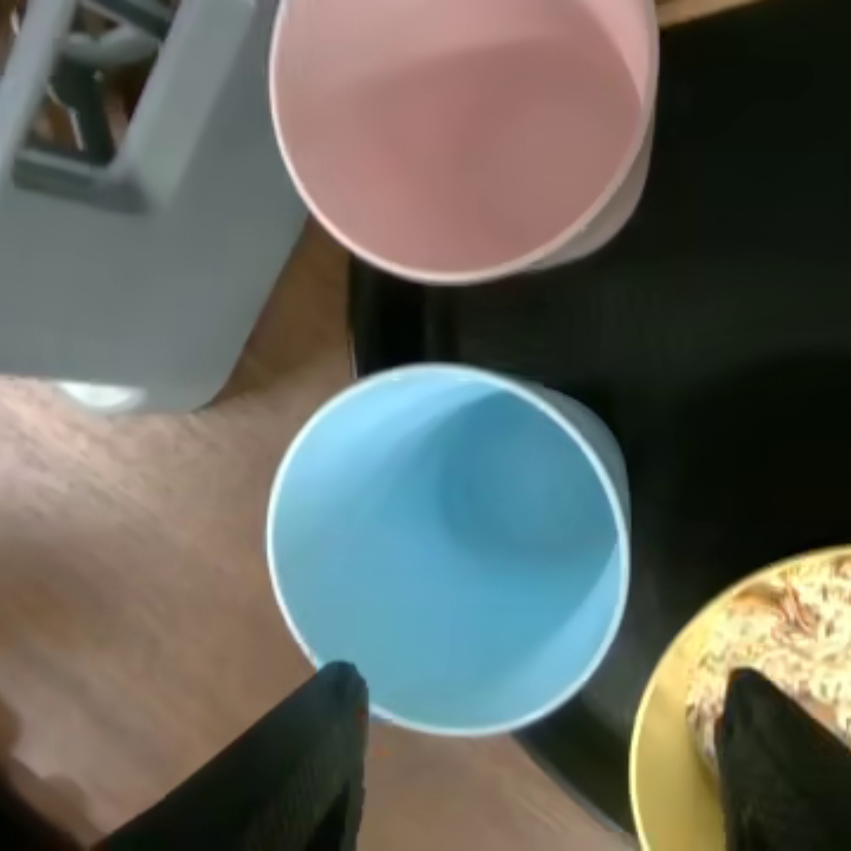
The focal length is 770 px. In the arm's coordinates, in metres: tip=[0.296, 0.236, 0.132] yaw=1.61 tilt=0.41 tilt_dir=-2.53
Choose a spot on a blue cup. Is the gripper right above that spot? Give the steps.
Blue cup: at (445, 530)
Spot straight below the gripper: (644, 499)
Gap right in the picture ≈ -0.056 m
Gap up in the picture ≈ -0.009 m
Picture right, in the arm's axes = (cos(yaw), sin(yaw)) = (cos(1.61), sin(1.61)) = (-0.039, 0.999)
Picture up, in the arm's axes = (-sin(yaw), cos(yaw)) = (-0.999, -0.039)
Move = gap right · picture right + gap up · picture up = -0.056 · (-0.039, 0.999) + (-0.009) · (-0.999, -0.039) = (0.011, -0.056) m
Goal = tip + move = (0.296, 0.236) + (0.011, -0.056) = (0.307, 0.180) m
Length of the move = √(0.011² + (-0.056)²) = 0.057 m
Lined up (within 0.02 m)? 0.057 ≥ 0.02, so no
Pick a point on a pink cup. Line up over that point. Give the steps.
Pink cup: at (462, 107)
Spot straight below the gripper: (644, 499)
Gap right in the picture ≈ -0.050 m
Gap up in the picture ≈ 0.110 m
Picture right, in the arm's axes = (cos(yaw), sin(yaw)) = (cos(1.61), sin(1.61)) = (-0.039, 0.999)
Picture up, in the arm's axes = (-sin(yaw), cos(yaw)) = (-0.999, -0.039)
Move = gap right · picture right + gap up · picture up = -0.050 · (-0.039, 0.999) + 0.110 · (-0.999, -0.039) = (-0.108, -0.054) m
Goal = tip + move = (0.296, 0.236) + (-0.108, -0.054) = (0.188, 0.182) m
Length of the move = √((-0.108)² + (-0.054)²) = 0.121 m
Lined up to begin with (within 0.02 m)? 0.121 ≥ 0.02, so no
